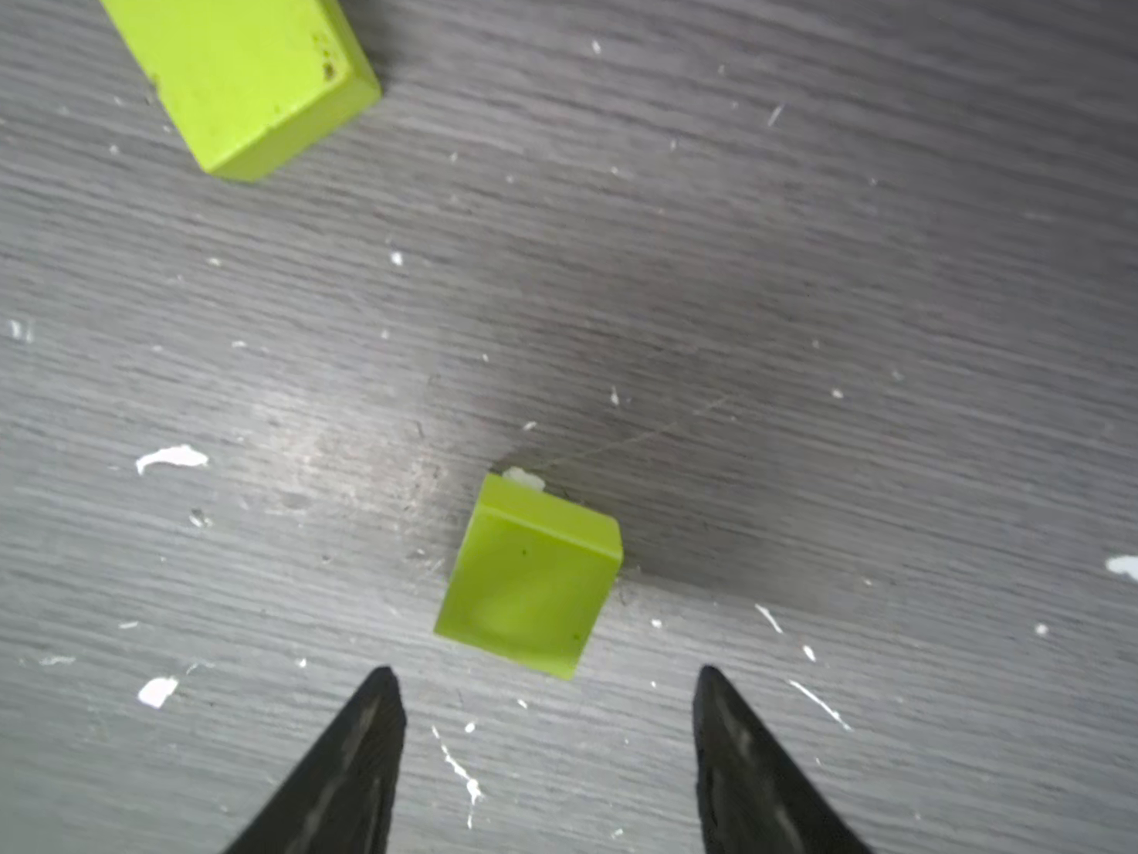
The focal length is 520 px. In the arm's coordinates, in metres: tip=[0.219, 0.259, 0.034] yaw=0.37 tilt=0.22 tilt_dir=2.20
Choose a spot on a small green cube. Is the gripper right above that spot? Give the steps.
Small green cube: at (531, 576)
Where the gripper would land: (562, 681)
Gap right in the image: about -0.006 m
Gap up in the image: about 0.021 m
Image right, in the arm's axes = (cos(yaw), sin(yaw)) = (cos(0.37), sin(0.37)) = (0.932, 0.362)
Image up, in the arm's axes = (-sin(yaw), cos(yaw)) = (-0.362, 0.932)
Move = gap right * image right + gap up * image up = -0.006 * (0.932, 0.362) + 0.021 * (-0.362, 0.932) = (-0.013, 0.017) m
Goal = tip + move = (0.219, 0.259) + (-0.013, 0.017) = (0.206, 0.276) m
Length of the move = sqrt((-0.013)^2 + 0.017^2) = 0.021 m
Lined up (within 0.02 m)? 0.021 >= 0.02, so no
